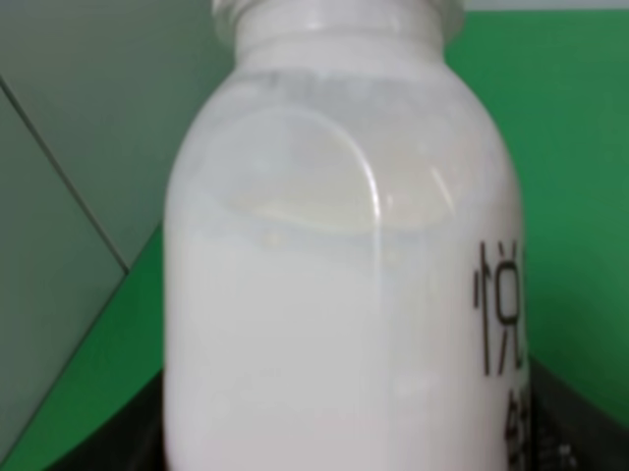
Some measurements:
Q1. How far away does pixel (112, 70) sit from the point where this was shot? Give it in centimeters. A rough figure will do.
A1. 44 centimeters

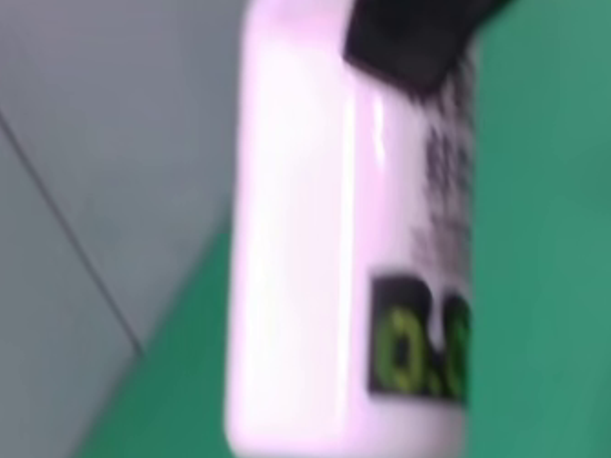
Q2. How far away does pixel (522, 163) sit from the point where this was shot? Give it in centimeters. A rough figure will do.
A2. 54 centimeters

